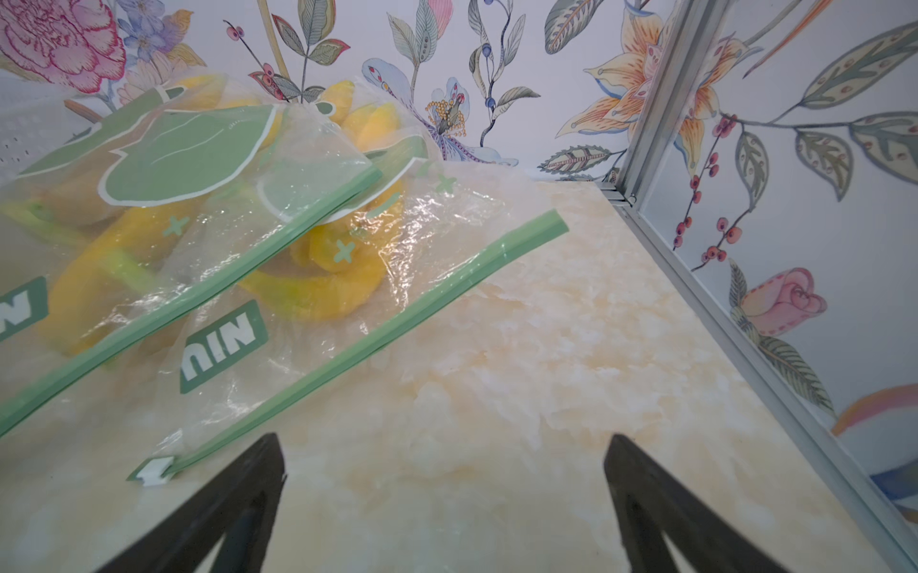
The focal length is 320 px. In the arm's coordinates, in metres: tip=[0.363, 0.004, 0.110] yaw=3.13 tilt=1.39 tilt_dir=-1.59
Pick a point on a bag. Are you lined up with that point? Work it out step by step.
Bag: at (148, 213)
Spot straight below the gripper: (443, 561)
Offset right in the image ≈ -0.176 m
Offset up in the image ≈ 0.121 m
Image right, in the arm's axes = (cos(yaw), sin(yaw)) = (cos(3.13), sin(3.13)) = (-1.000, 0.012)
Image up, in the arm's axes = (-sin(yaw), cos(yaw)) = (-0.012, -1.000)
Move = offset right * image right + offset up * image up = -0.176 * (-1.000, 0.012) + 0.121 * (-0.012, -1.000) = (0.175, -0.123) m
Goal = tip + move = (0.363, 0.004) + (0.175, -0.123) = (0.538, -0.119) m
Length of the move = sqrt(0.175^2 + (-0.123)^2) = 0.214 m
Lined up (within 0.02 m)? 0.214 >= 0.02, so no
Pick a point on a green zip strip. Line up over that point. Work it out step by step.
Green zip strip: at (145, 325)
Spot straight below the gripper: (443, 561)
Offset right in the image ≈ -0.140 m
Offset up in the image ≈ 0.057 m
Image right, in the arm's axes = (cos(yaw), sin(yaw)) = (cos(3.13), sin(3.13)) = (-1.000, 0.012)
Image up, in the arm's axes = (-sin(yaw), cos(yaw)) = (-0.012, -1.000)
Move = offset right * image right + offset up * image up = -0.140 * (-1.000, 0.012) + 0.057 * (-0.012, -1.000) = (0.139, -0.059) m
Goal = tip + move = (0.363, 0.004) + (0.139, -0.059) = (0.502, -0.055) m
Length of the move = sqrt(0.139^2 + (-0.059)^2) = 0.151 m
Lined up before the move (within 0.02 m)? 0.151 >= 0.02, so no
